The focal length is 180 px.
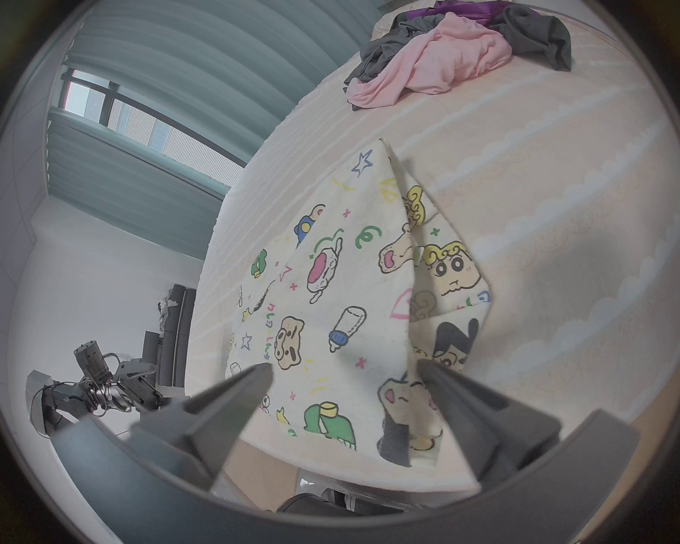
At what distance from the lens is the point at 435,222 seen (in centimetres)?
13.4

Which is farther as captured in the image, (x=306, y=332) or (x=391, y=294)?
(x=306, y=332)

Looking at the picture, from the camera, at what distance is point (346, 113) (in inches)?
12.62

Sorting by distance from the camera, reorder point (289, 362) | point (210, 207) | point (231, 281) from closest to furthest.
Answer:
1. point (289, 362)
2. point (231, 281)
3. point (210, 207)

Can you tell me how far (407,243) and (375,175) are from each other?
6.8 centimetres

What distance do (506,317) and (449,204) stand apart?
0.097 m

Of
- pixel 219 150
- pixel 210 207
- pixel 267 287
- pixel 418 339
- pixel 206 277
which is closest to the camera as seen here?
pixel 418 339

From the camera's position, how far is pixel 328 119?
1.237ft

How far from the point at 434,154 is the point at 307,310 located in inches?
7.82

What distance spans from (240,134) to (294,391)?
1.740m

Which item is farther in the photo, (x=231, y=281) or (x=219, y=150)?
(x=219, y=150)

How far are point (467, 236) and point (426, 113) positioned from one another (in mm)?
189

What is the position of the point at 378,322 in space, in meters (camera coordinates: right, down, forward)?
(0.024, 0.031, 0.112)

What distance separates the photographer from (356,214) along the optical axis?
0.149 m

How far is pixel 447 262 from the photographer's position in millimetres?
114

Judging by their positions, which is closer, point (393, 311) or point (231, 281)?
point (393, 311)

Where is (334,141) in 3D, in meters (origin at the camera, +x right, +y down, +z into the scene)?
(-0.009, -0.250, 0.304)

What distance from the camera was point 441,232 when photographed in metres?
0.127

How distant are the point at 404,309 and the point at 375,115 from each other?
319 mm

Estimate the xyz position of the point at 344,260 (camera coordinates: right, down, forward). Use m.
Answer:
(0.004, -0.010, 0.149)

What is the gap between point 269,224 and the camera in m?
0.369

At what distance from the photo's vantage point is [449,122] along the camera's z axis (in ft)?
0.493

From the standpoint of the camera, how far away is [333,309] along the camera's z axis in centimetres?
14.2
